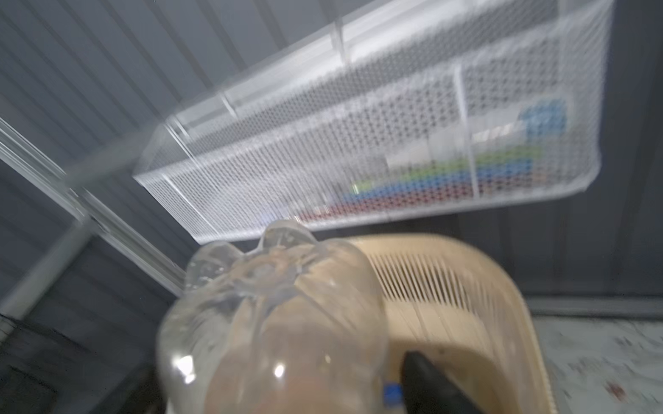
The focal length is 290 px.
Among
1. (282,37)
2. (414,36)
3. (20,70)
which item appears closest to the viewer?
(414,36)

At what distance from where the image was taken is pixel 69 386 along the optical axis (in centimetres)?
52.3

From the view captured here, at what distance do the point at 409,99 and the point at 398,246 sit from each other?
15.5 centimetres

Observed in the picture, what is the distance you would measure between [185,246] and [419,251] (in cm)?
57.3

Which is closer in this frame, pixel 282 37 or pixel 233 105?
pixel 282 37

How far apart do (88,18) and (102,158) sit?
9.47 inches

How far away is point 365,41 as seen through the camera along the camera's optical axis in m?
0.254

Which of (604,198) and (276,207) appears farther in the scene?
(604,198)

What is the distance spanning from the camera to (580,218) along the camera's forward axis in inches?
15.46

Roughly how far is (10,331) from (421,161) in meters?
0.740

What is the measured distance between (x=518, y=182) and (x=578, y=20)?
9.8 centimetres

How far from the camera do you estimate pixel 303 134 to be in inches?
8.27

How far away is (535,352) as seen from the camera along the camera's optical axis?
0.197 metres

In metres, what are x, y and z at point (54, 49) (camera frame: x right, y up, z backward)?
(-0.375, 0.201, -0.330)

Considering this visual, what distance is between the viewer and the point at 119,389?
2.62 inches

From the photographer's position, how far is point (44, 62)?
349mm

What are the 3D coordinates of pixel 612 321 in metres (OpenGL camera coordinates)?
(0.370, -0.144, -0.450)

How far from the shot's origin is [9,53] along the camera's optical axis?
34.6 centimetres

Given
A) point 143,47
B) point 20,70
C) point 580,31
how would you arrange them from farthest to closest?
1. point 20,70
2. point 143,47
3. point 580,31

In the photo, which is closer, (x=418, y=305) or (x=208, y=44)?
(x=208, y=44)

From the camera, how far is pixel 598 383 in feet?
1.360

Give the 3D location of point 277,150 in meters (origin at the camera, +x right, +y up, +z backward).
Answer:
(-0.045, 0.043, -0.226)

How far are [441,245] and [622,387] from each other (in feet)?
1.077
